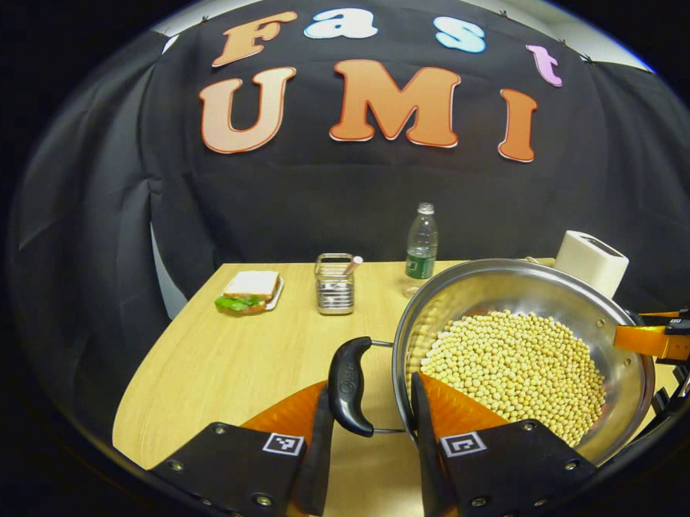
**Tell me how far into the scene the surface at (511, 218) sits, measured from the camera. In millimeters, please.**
Around 654 mm.

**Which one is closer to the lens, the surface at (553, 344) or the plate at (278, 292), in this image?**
The surface at (553, 344).

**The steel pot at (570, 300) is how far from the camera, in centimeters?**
Around 17.9 cm.

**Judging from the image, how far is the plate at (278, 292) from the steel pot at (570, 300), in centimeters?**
Around 52.2 cm.

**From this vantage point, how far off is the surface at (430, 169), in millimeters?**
Around 628 mm.

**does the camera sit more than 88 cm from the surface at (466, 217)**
No.

